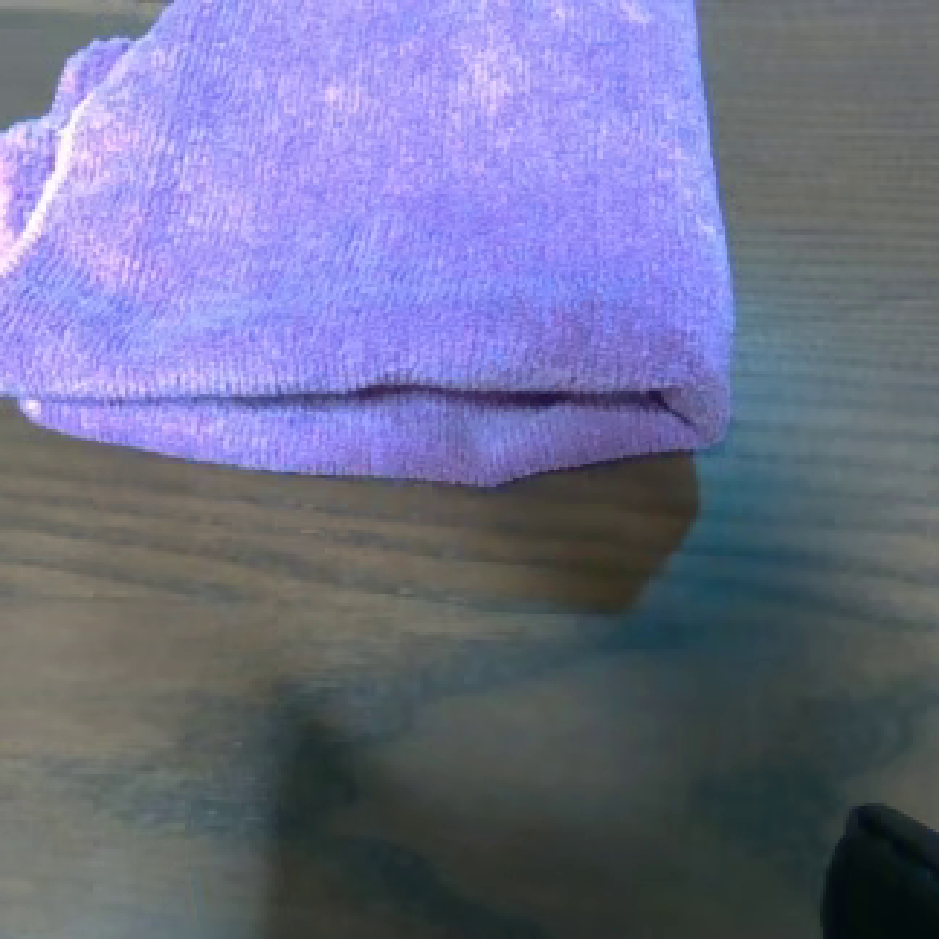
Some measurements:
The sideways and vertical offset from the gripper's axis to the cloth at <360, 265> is 0.3 centimetres to the left and 3.7 centimetres up.
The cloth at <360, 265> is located 12.1 centimetres from the end effector's fingertips.
